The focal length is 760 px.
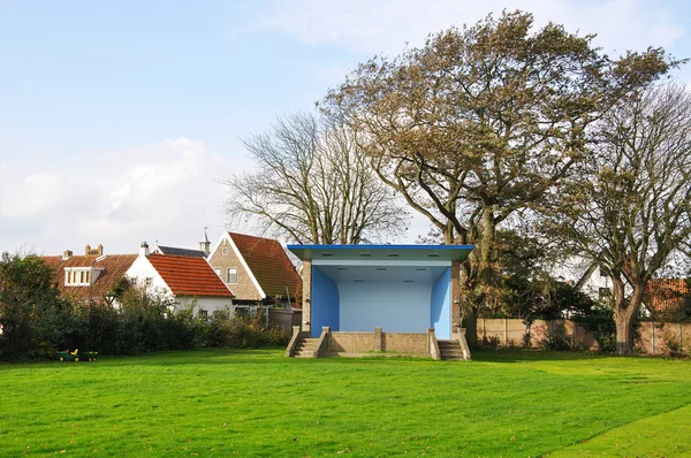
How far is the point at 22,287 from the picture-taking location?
2950 centimetres

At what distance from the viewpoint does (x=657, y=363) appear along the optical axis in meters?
30.2

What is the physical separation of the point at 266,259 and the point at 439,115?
25.2m

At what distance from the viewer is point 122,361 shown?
79.6 ft

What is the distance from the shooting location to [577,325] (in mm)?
39281

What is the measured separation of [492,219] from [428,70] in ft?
27.2

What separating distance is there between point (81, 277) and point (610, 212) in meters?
31.0

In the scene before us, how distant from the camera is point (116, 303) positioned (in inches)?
1658

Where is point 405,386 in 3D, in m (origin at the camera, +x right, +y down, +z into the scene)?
(1.37, 3.56, 17.16)

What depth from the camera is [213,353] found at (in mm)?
30031

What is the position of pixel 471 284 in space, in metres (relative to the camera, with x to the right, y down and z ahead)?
(6.15, 2.73, 36.94)

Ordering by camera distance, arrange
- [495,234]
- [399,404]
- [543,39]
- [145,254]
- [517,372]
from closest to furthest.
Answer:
[399,404]
[517,372]
[543,39]
[495,234]
[145,254]

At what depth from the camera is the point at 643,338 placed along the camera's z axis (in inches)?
1448

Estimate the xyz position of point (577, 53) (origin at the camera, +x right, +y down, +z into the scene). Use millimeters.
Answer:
(9552, -7229, 31156)

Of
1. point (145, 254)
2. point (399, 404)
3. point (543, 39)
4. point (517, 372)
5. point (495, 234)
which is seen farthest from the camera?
point (145, 254)

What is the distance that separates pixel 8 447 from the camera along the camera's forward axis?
9.59m

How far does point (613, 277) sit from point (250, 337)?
692 inches

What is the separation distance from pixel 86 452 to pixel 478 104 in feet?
79.8

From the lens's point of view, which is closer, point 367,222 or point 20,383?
point 20,383

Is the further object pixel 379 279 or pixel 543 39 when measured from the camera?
pixel 379 279

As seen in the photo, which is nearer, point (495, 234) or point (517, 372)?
point (517, 372)

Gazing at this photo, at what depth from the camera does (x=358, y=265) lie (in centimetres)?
3166

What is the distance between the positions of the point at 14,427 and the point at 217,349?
23.3 m
